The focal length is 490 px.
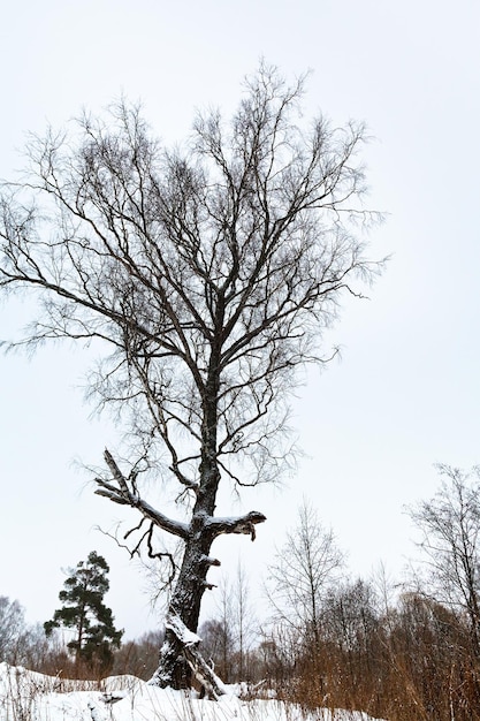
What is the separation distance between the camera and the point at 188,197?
34.4ft

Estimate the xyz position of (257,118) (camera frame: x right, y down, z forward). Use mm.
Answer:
(383, -5372, 10859)

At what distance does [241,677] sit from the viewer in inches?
201

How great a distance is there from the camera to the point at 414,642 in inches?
166

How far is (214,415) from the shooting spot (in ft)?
30.9

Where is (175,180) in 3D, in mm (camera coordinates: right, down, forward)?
(-1374, -3839, 10438)

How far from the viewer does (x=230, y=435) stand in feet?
30.6

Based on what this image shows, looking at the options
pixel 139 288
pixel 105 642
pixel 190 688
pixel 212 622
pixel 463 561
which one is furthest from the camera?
pixel 212 622

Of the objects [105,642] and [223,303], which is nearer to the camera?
[223,303]

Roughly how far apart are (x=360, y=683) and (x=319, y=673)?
1.80ft

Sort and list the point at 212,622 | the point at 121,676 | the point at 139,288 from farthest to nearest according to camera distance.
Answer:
the point at 212,622
the point at 139,288
the point at 121,676

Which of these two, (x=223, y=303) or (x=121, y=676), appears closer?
(x=121, y=676)

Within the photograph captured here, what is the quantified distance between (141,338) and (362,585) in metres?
29.1

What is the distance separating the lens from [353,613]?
2191cm

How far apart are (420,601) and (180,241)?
26.1 feet

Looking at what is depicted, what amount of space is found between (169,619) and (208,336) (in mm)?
5233

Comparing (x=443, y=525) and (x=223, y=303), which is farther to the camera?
(x=443, y=525)

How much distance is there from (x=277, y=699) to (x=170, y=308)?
269 inches

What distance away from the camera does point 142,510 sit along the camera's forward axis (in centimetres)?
825

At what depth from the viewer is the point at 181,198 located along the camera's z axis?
10.4 meters

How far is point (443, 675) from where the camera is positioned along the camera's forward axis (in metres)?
3.60

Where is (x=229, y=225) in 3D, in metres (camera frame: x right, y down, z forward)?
(-0.23, -2.94, 10.66)

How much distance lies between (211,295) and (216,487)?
422 centimetres
